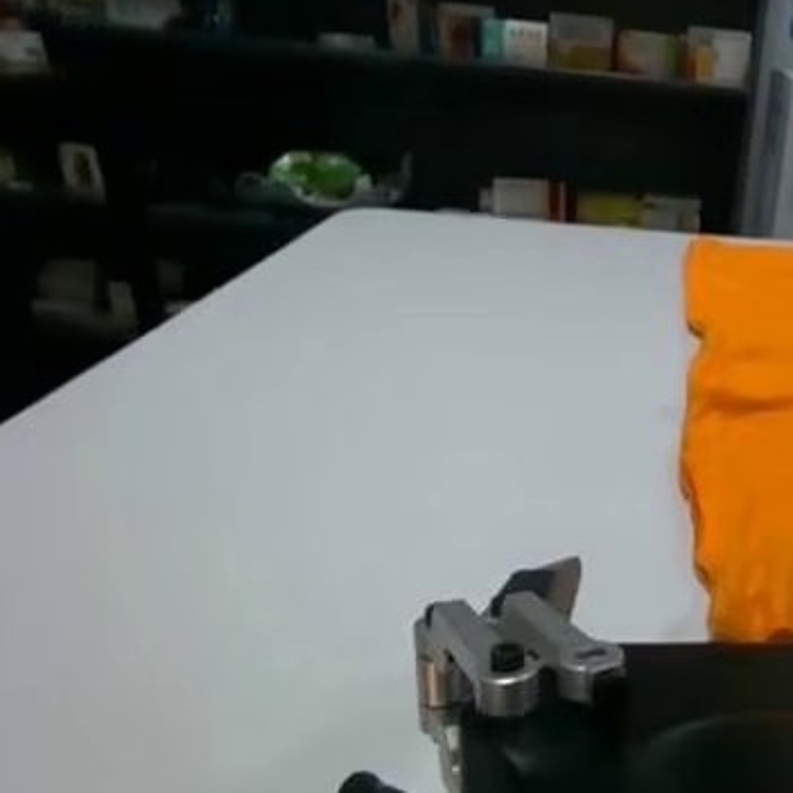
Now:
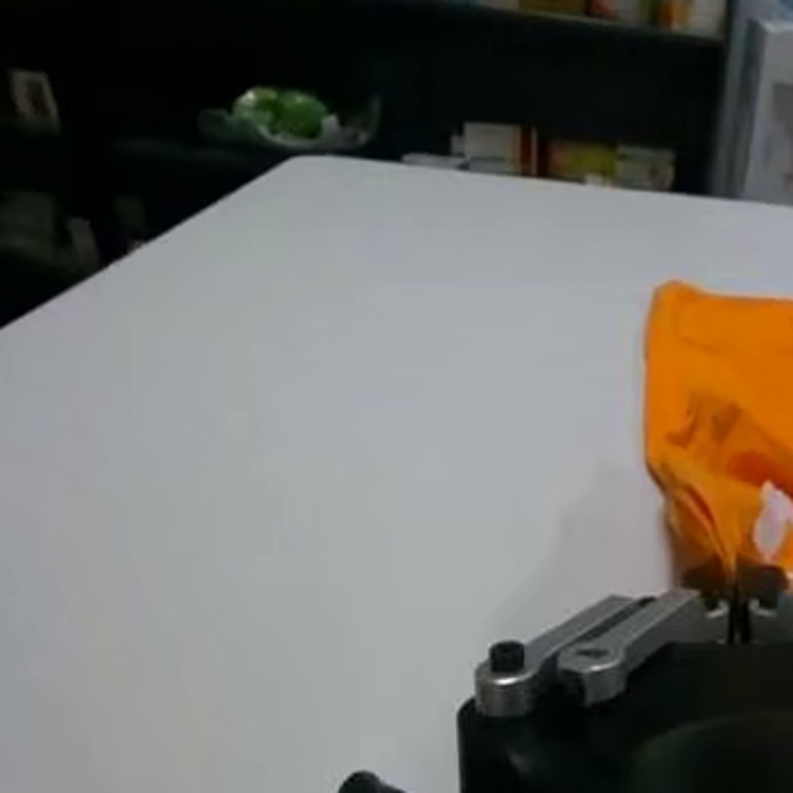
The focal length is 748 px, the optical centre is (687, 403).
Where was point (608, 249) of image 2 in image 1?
[667, 293]
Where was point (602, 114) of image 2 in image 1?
[628, 166]
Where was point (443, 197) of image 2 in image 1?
[494, 246]
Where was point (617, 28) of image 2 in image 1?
[643, 82]
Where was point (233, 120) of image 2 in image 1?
[269, 183]
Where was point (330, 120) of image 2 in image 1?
[363, 180]
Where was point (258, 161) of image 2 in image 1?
[294, 222]
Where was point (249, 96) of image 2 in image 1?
[285, 159]
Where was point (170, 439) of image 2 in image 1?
[237, 500]
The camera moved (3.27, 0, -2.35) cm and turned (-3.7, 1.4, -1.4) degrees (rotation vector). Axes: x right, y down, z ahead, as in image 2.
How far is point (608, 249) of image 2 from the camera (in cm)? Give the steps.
Same point in image 1: (667, 293)
Lens distortion: small
Corrected for the turn = (667, 293) rotated by (3.7, -1.4, 1.4) degrees = (652, 242)
Disparity in x = 652 - 608 = 44 px
Pixels from centre = 652 - 687 = -35 px
Depth = (focal length * move right - pixels from centre * move ahead) / disparity = (748 * 3.27 - (-35) * (-2.35)) / 44 = (2445.96 - 82.25) / 44 = 2363.71 / 44 = 53.7 cm
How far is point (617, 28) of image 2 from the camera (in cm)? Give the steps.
Same point in image 1: (643, 82)
Lens distortion: small
Corrected for the turn = (643, 82) rotated by (3.7, -1.4, 1.4) degrees = (632, 21)
Disparity in x = 632 - 617 = 15 px
Pixels from centre = 632 - 687 = -55 px
Depth = (focal length * move right - pixels from centre * move ahead) / disparity = (748 * 3.27 - (-55) * (-2.35)) / 15 = (2445.96 - 129.25) / 15 = 2316.71 / 15 = 154.4 cm
